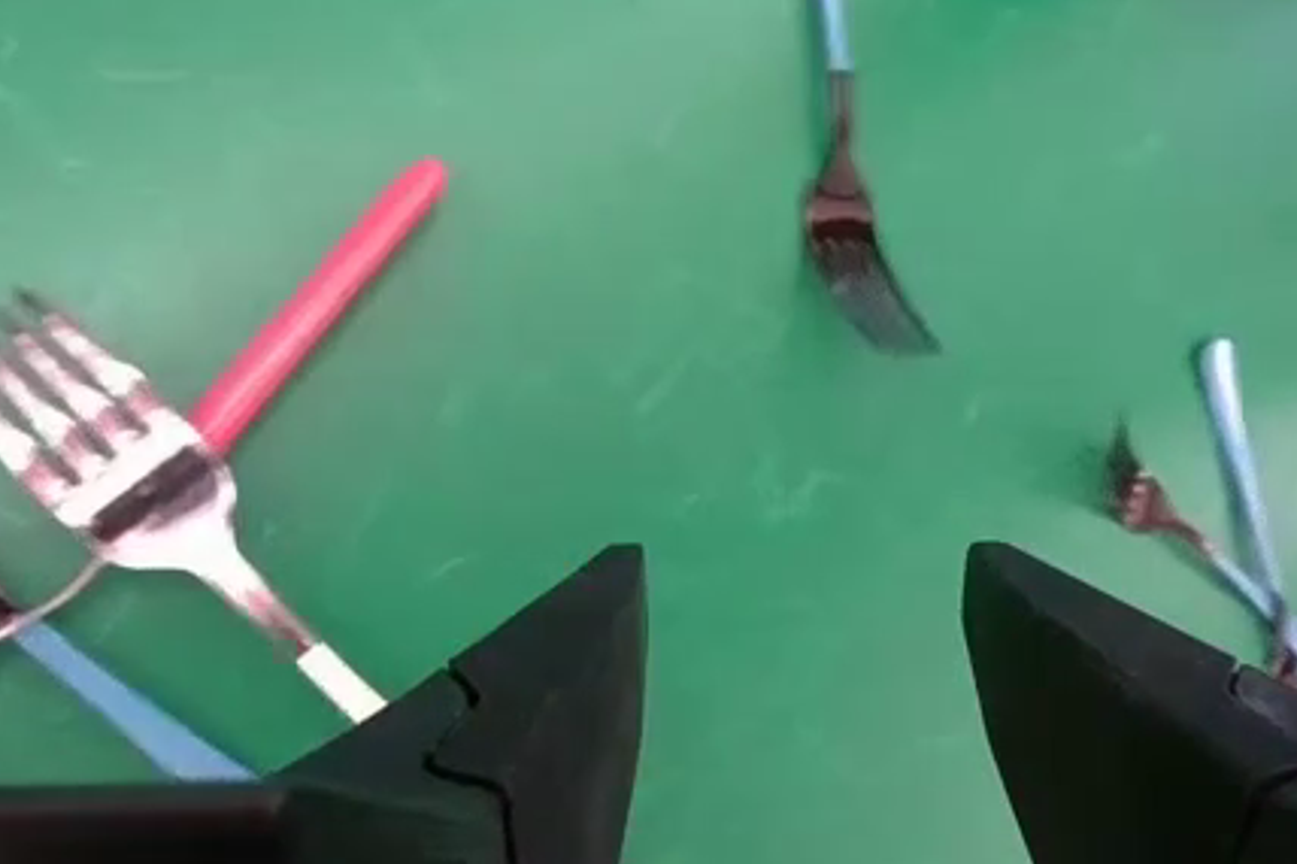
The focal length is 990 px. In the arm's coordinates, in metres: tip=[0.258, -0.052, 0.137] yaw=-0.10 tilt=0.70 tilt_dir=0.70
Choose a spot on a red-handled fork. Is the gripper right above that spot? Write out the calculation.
Red-handled fork: at (331, 289)
Spot straight below the gripper: (467, 569)
Error right in the image: about -0.034 m
Error up in the image: about 0.060 m
Image right, in the arm's axes = (cos(yaw), sin(yaw)) = (cos(-0.10), sin(-0.10)) = (0.995, -0.100)
Image up, in the arm's axes = (-sin(yaw), cos(yaw)) = (0.100, 0.995)
Move = error right * image right + error up * image up = -0.034 * (0.995, -0.100) + 0.060 * (0.100, 0.995) = (-0.028, 0.063) m
Goal = tip + move = (0.258, -0.052) + (-0.028, 0.063) = (0.230, 0.011) m
Distance to move = sqrt((-0.028)^2 + 0.063^2) = 0.069 m
Lined up (within 0.02 m)? 0.069 >= 0.02, so no
